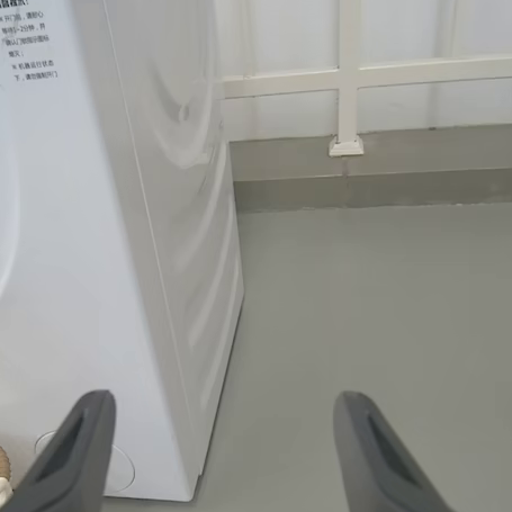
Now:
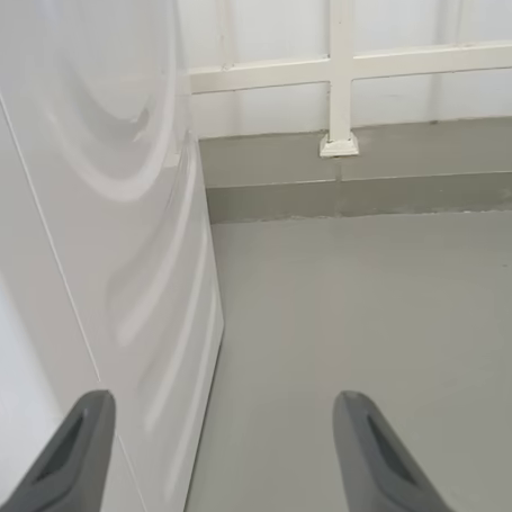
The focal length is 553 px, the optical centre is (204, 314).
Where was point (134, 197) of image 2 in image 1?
[187, 162]
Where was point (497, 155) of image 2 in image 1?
[488, 156]
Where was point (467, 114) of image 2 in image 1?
[463, 120]
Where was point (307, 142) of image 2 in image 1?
[318, 144]
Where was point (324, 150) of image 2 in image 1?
[333, 150]
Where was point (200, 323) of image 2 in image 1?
[228, 281]
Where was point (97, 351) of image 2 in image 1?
[163, 267]
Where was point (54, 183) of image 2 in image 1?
[143, 138]
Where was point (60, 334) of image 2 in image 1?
[144, 244]
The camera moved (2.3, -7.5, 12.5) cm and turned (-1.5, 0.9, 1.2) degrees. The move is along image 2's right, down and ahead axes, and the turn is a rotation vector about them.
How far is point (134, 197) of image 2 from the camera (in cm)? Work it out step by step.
In image 1: (187, 162)
Lens distortion: small
Corrected for the turn = (187, 162) rotated by (1.5, -0.9, -1.2) degrees = (175, 147)
Disparity in y = 147 - 197 = -50 px
Pixels from centre = 147 - 314 = -167 px
Depth = (focal length × move down - pixels from centre × move ahead) / disparity = (553 × (-7.5) - (-167) × 12.5) / (-50) = (-4147.5 - (-2087.5)) / (-50) = -2060 / (-50) = 41.2 cm
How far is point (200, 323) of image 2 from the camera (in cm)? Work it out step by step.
In image 1: (228, 281)
Lens distortion: small
Corrected for the turn = (228, 281) rotated by (1.5, -0.9, -1.2) degrees = (218, 266)
Disparity in y = 266 - 323 = -57 px
Pixels from centre = 266 - 314 = -48 px
Depth = (focal length × move down - pixels from centre × move ahead) / disparity = (553 × (-7.5) - (-48) × 12.5) / (-57) = (-4147.5 - (-600)) / (-57) = -3547.5 / (-57) = 62.2 cm
